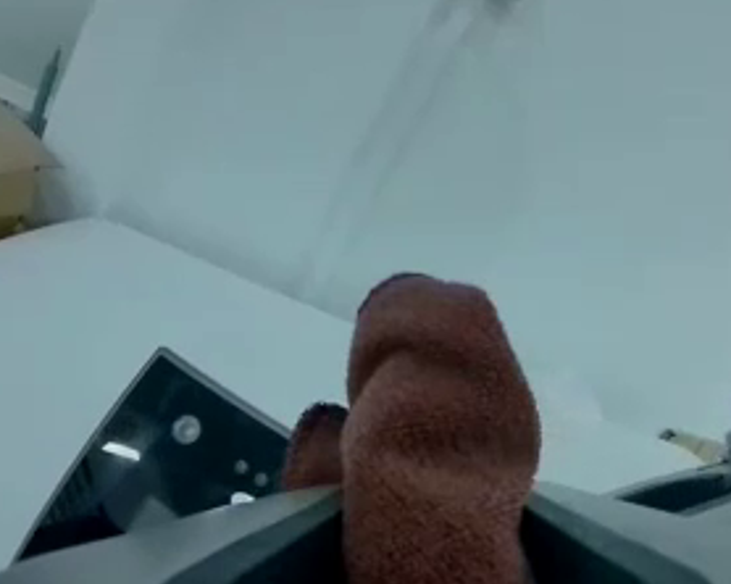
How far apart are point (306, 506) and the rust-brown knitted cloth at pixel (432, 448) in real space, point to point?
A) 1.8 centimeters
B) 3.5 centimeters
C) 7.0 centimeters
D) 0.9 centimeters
B)

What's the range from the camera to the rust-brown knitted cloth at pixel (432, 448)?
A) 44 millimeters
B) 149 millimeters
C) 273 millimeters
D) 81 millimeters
D)

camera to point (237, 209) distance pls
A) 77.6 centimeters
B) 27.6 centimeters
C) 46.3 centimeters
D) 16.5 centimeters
C)

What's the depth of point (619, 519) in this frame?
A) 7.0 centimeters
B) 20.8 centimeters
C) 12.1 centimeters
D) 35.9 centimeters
A)

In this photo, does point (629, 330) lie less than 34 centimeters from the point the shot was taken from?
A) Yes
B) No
B)

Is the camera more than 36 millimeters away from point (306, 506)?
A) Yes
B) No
A)

